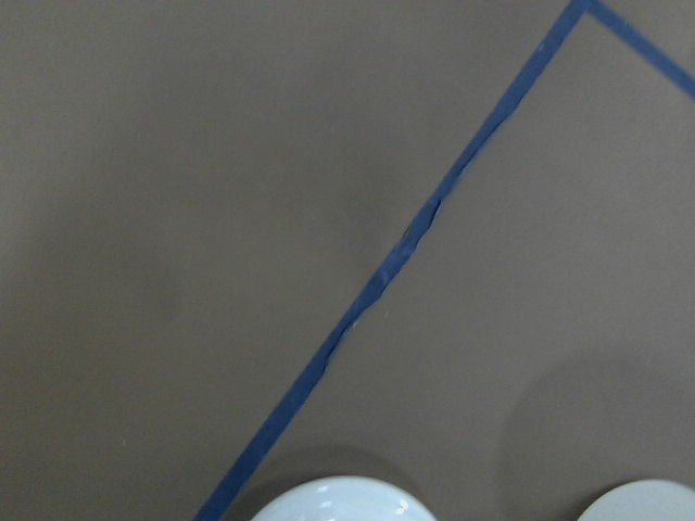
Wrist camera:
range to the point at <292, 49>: 242mm
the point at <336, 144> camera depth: 243mm
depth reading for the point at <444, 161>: 250mm
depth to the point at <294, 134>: 241mm
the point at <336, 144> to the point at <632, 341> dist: 183mm
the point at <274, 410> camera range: 238mm
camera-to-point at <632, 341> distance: 262mm
